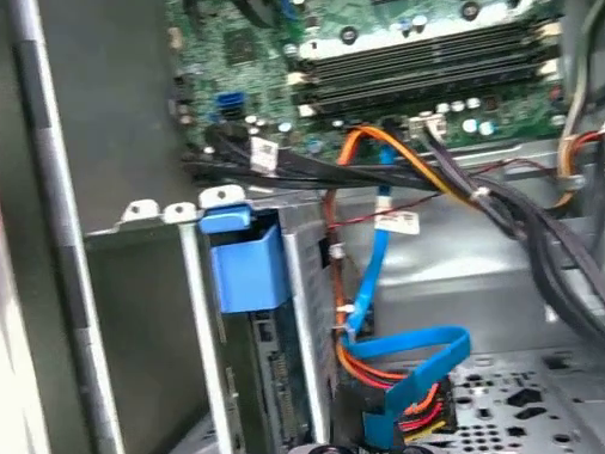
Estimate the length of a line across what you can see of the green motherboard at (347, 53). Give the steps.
Physical span ≈ 24.3 cm
Edges: (173, 53), (558, 53)
Apparent span = 558 − 173 = 385 px
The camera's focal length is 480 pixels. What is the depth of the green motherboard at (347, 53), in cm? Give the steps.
Distance from the camera = focal length × physical span / apparent span = 480 × 24.3 / 385 = 30.3 cm
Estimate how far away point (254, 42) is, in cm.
31.1
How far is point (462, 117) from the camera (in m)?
0.292
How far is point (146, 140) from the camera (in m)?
0.261
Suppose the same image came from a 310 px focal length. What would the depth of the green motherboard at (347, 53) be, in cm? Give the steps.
Distance from the camera = focal length × physical span / apparent span = 310 × 24.3 / 385 = 19.6 cm
